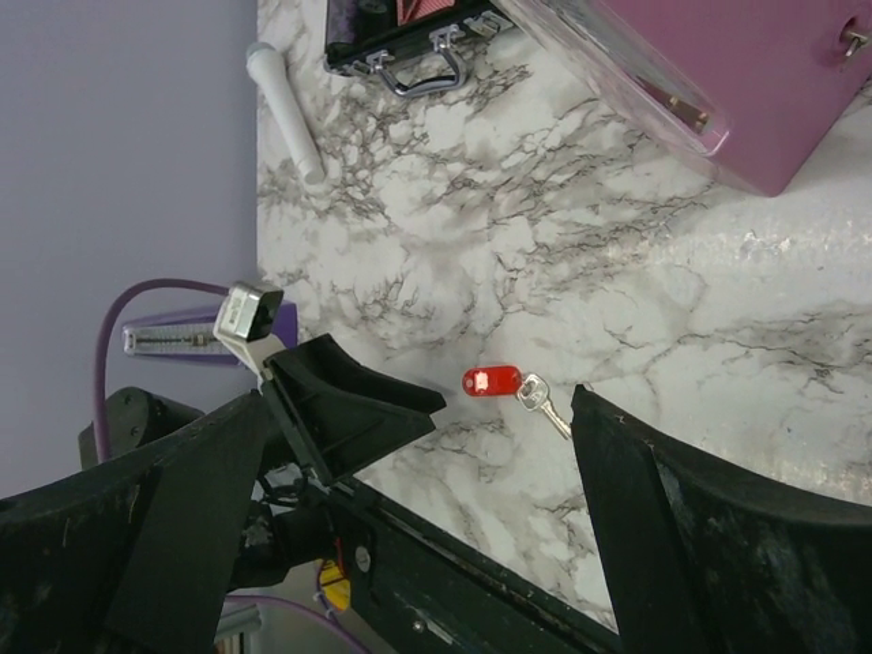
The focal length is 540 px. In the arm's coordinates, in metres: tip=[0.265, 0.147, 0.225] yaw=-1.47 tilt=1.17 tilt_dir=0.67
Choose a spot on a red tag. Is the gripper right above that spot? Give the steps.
Red tag: at (497, 380)
Where the gripper would land: (745, 366)
Gap right in the picture ≈ -0.172 m
Gap up in the picture ≈ -0.016 m
Picture right, in the arm's axes = (cos(yaw), sin(yaw)) = (cos(-1.47), sin(-1.47)) = (0.101, -0.995)
Picture up, in the arm's axes = (-sin(yaw), cos(yaw)) = (0.995, 0.101)
Move = gap right × picture right + gap up × picture up = -0.172 × (0.101, -0.995) + (-0.016) × (0.995, 0.101) = (-0.033, 0.170) m
Goal = tip + move = (0.265, 0.147) + (-0.033, 0.170) = (0.232, 0.317) m
Distance to move = √((-0.033)² + 0.170²) = 0.173 m
Lined up (within 0.02 m)? 0.173 ≥ 0.02, so no
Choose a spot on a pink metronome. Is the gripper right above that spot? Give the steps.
Pink metronome: at (740, 85)
Where the gripper would land: (745, 366)
Gap right in the picture ≈ 0.034 m
Gap up in the picture ≈ 0.113 m
Picture right, in the arm's axes = (cos(yaw), sin(yaw)) = (cos(-1.47), sin(-1.47)) = (0.101, -0.995)
Picture up, in the arm's axes = (-sin(yaw), cos(yaw)) = (0.995, 0.101)
Move = gap right × picture right + gap up × picture up = 0.034 × (0.101, -0.995) + 0.113 × (0.995, 0.101) = (0.116, -0.022) m
Goal = tip + move = (0.265, 0.147) + (0.116, -0.022) = (0.381, 0.125) m
Distance to move = √(0.116² + (-0.022)²) = 0.118 m
Lined up (within 0.02 m)? 0.118 ≥ 0.02, so no
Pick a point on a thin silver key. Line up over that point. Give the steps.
Thin silver key: at (534, 391)
Where the gripper would land: (745, 366)
Gap right in the picture ≈ -0.144 m
Gap up in the picture ≈ -0.023 m
Picture right, in the arm's axes = (cos(yaw), sin(yaw)) = (cos(-1.47), sin(-1.47)) = (0.101, -0.995)
Picture up, in the arm's axes = (-sin(yaw), cos(yaw)) = (0.995, 0.101)
Move = gap right × picture right + gap up × picture up = -0.144 × (0.101, -0.995) + (-0.023) × (0.995, 0.101) = (-0.037, 0.141) m
Goal = tip + move = (0.265, 0.147) + (-0.037, 0.141) = (0.228, 0.288) m
Distance to move = √((-0.037)² + 0.141²) = 0.146 m
Already lined up (within 0.02 m)? 0.146 ≥ 0.02, so no
